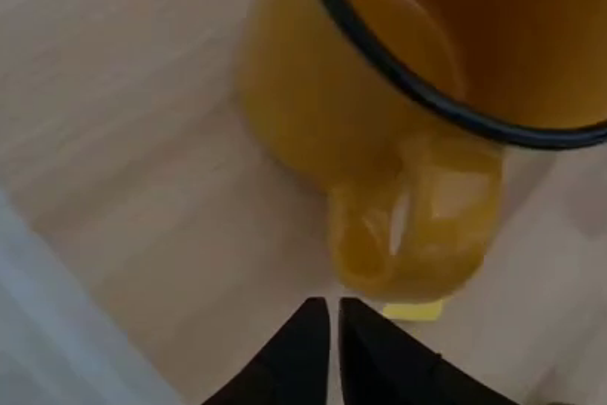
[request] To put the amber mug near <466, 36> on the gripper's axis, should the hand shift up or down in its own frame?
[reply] Up
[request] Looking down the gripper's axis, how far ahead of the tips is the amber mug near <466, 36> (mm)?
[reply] Approximately 108 mm
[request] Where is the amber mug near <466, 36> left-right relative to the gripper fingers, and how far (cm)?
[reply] Right by 5.6 cm
